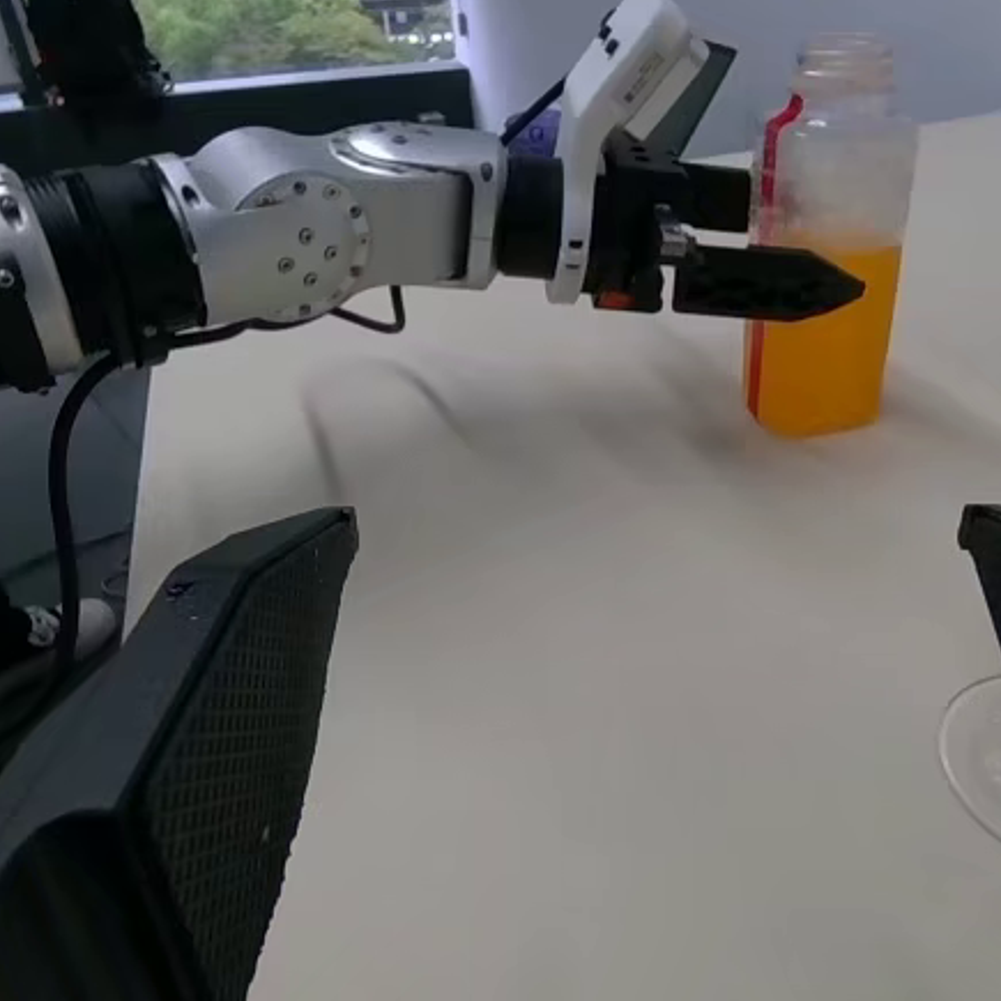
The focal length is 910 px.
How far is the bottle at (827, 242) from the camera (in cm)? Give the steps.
Real size ~ 16.1 cm
Edge pixels: (810, 436), (846, 34)
Size in the image = sqrt((846 - 810)**2 + (436 - 34)**2) = 404 px
Depth = focal length * real size / size in the image = 910 * 16.1 / 404 = 36.3 cm
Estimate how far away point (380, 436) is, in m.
0.422
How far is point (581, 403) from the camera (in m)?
0.435
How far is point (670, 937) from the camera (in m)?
0.217
